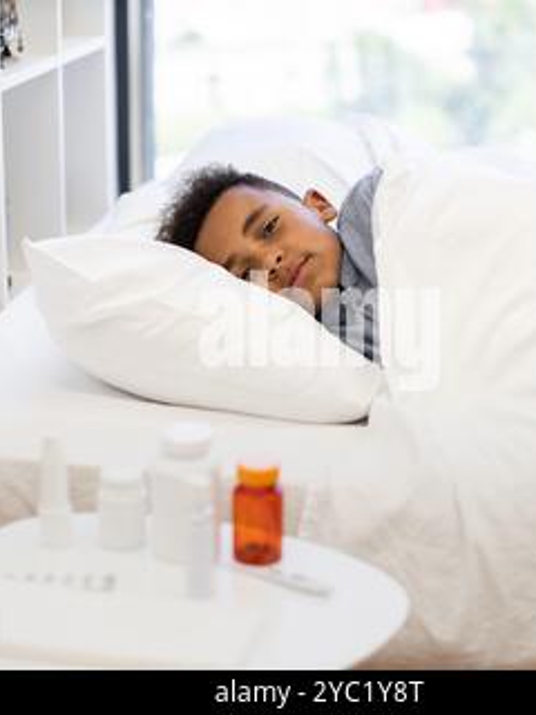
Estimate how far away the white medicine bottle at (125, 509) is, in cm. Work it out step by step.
Endpoints: (121, 467), (121, 551)
True size ≈ 7.2 cm
Apparent size = 551 - 467 = 84 px
Focal length ≈ 1390 px
Depth = focal length * true size / apparent size = 1390 * 7.2 / 84 = 119.1 cm
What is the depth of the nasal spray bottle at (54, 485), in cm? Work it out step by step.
Endpoints: (54, 436), (54, 548)
True size ≈ 9.7 cm
Apparent size = 548 - 436 = 112 px
Depth = focal length * true size / apparent size = 1390 * 9.7 / 112 = 120.4 cm
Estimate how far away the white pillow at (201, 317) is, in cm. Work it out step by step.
Endpoints: (21, 246), (379, 389)
True size ≈ 43.1 cm
Apparent size = sqrt((379 - 21)^2 + (389 - 246)^2) = 386 px
Depth = focal length * true size / apparent size = 1390 * 43.1 / 386 = 155.2 cm
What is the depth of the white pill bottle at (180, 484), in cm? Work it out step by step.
Endpoints: (182, 422), (182, 562)
True size ≈ 11.6 cm
Apparent size = 562 - 422 = 140 px
Depth = focal length * true size / apparent size = 1390 * 11.6 / 140 = 115.2 cm
